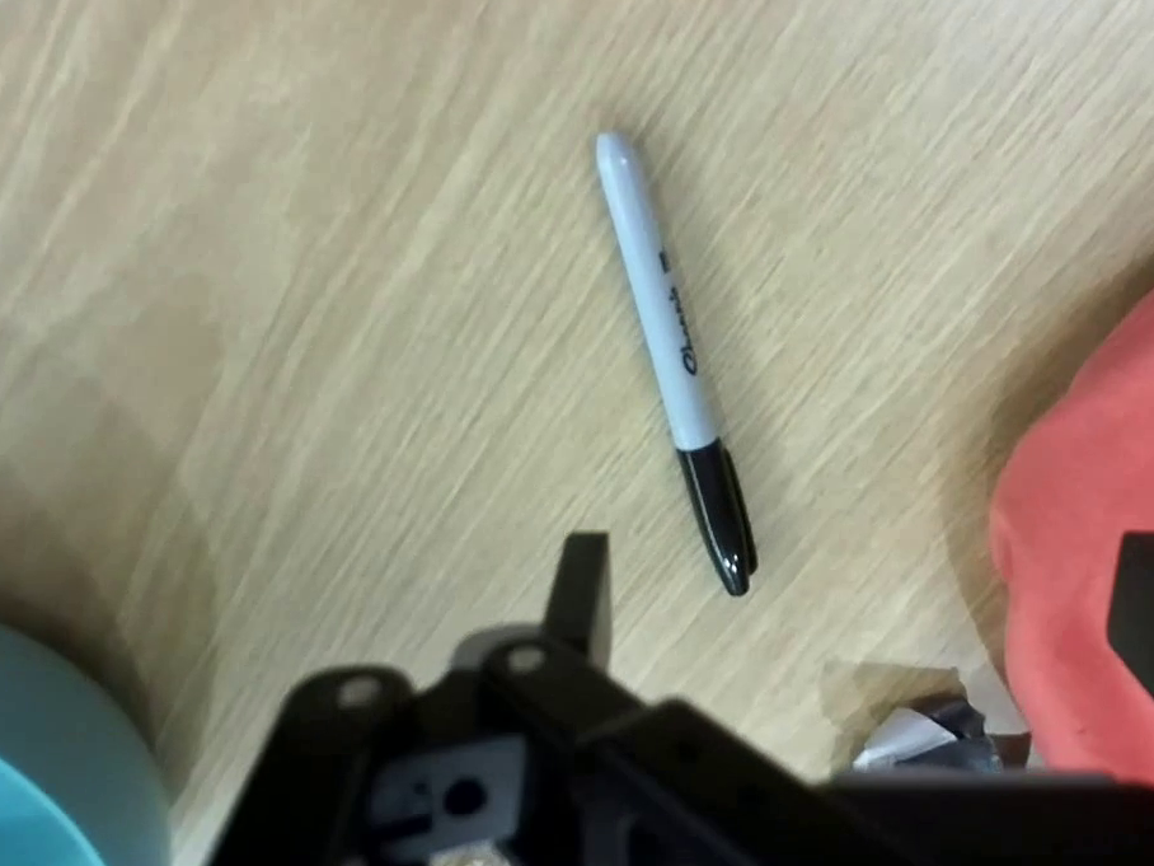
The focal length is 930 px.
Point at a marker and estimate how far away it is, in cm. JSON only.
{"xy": [676, 366], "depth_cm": 24.5}
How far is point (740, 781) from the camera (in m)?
0.087
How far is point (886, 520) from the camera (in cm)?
27.6
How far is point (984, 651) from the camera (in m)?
0.294
